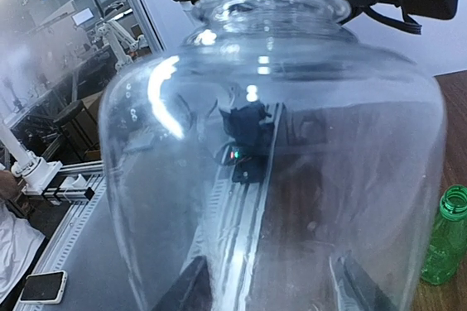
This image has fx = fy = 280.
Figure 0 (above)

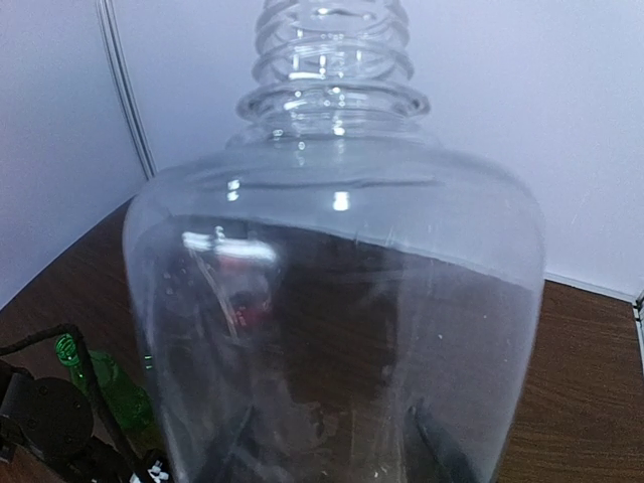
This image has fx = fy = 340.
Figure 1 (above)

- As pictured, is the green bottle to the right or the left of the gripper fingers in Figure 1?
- left
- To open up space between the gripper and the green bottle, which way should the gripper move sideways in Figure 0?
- left
